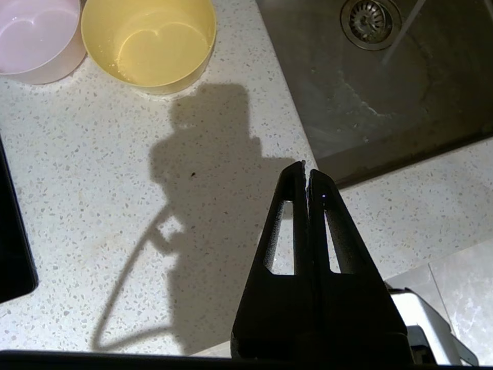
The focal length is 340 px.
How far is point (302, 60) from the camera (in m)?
0.61
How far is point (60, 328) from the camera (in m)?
0.30
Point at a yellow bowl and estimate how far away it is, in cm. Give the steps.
Location: (148, 36)
Opposite edges: (85, 47), (212, 47)
Size in pixels = 212 - 85 = 127 px
Real size ~ 11.8 cm
Depth = focal length * real size / size in pixels = 340 * 11.8 / 127 = 31.6 cm
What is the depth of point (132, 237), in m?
0.32
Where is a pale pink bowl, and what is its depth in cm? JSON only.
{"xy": [13, 37], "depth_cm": 33.4}
